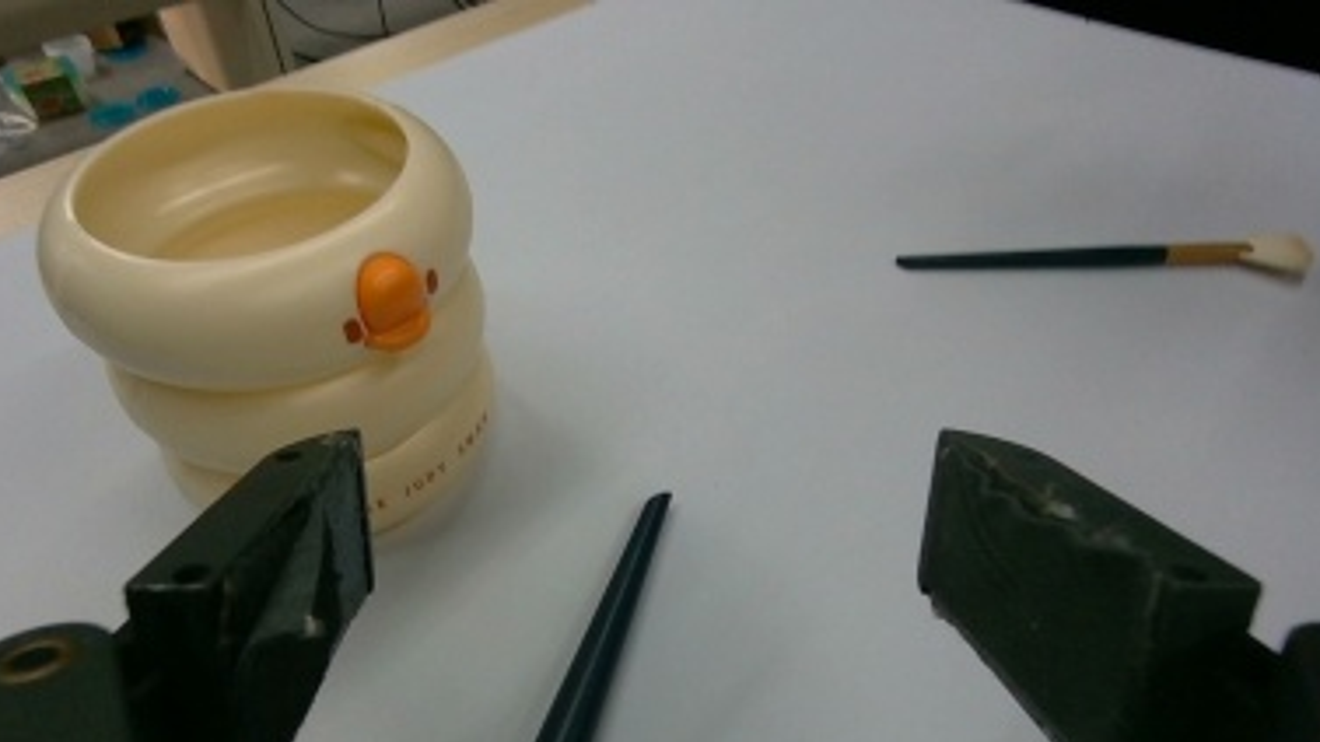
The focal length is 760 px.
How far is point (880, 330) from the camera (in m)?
0.288
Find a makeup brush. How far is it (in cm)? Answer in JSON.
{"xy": [1276, 253], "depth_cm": 30.2}
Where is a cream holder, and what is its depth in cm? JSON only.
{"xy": [260, 278], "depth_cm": 15.6}
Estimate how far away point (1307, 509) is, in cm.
23.2
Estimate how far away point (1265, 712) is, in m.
0.061
